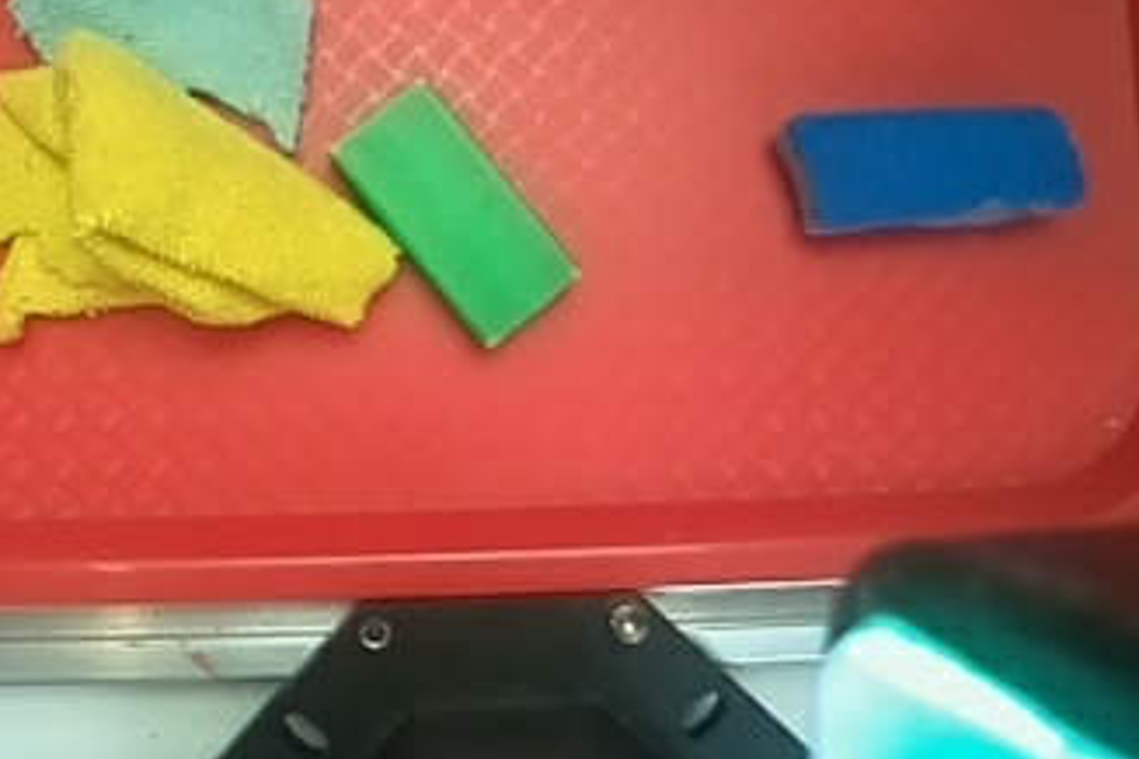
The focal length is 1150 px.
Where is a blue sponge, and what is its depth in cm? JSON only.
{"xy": [931, 168], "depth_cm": 27.7}
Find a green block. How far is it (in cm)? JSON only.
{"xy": [454, 207], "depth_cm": 26.7}
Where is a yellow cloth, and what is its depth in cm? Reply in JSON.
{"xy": [141, 203], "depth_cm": 23.9}
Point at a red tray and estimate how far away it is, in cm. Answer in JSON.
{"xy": [402, 499], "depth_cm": 27.8}
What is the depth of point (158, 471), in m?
0.277
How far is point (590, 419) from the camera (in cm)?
28.0
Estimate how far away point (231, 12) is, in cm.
27.6
